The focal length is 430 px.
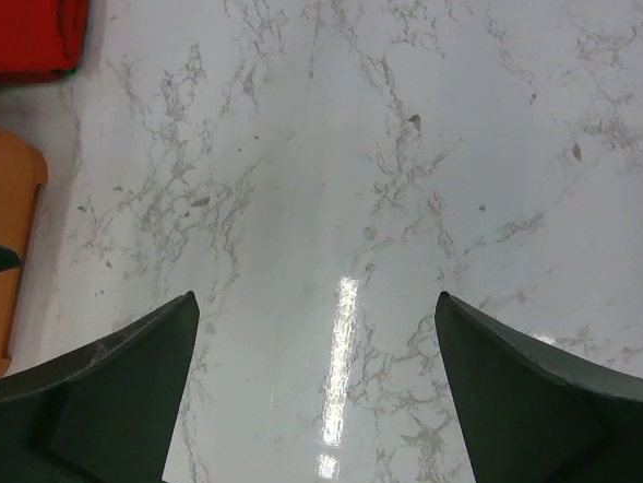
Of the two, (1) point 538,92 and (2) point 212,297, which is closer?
(1) point 538,92

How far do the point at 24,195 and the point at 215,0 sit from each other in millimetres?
334

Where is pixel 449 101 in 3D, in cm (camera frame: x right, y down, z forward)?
(11.1, -12.2, 37.1)

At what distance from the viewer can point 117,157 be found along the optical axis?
0.520m

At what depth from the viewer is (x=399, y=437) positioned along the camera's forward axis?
0.358m

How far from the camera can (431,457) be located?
0.346 metres

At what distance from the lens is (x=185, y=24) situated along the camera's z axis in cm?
50.0

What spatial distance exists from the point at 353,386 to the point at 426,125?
0.240m

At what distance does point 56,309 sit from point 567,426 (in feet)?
1.979

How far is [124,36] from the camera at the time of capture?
0.538 m

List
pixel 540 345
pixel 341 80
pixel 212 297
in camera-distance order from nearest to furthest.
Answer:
pixel 540 345, pixel 341 80, pixel 212 297

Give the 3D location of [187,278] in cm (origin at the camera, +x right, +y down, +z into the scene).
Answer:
(-14.5, 4.0, 46.0)

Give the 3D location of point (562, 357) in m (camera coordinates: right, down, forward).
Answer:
(0.052, 0.025, 0.090)

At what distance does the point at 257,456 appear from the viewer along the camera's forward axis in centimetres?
40.7

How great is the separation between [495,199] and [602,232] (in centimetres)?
8.0

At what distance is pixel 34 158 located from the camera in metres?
0.553

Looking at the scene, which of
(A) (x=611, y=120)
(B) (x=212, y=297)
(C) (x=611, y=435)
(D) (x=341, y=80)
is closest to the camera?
(C) (x=611, y=435)

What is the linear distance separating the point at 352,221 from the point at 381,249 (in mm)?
39

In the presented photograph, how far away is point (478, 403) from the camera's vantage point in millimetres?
110

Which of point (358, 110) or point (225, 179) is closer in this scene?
point (358, 110)

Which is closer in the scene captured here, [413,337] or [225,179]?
[413,337]

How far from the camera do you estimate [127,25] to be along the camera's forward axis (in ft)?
1.765

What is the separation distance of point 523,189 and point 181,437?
40.8 cm
